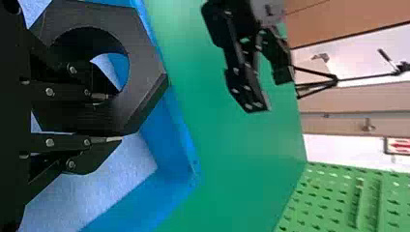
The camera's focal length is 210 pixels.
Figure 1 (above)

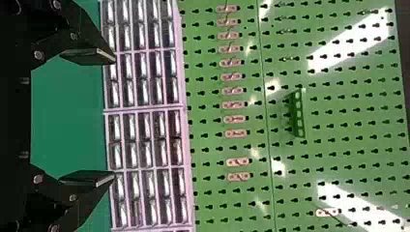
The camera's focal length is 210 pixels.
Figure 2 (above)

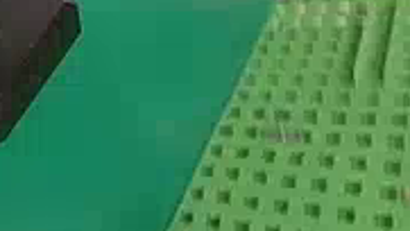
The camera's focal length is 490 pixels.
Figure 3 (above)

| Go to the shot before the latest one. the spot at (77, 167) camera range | 48 cm |
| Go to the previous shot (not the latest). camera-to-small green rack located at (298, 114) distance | 69 cm |
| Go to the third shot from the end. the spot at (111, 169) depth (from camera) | 31 cm |
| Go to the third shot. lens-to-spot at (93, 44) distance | 62 cm |
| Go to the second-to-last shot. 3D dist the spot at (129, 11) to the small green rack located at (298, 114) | 61 cm |
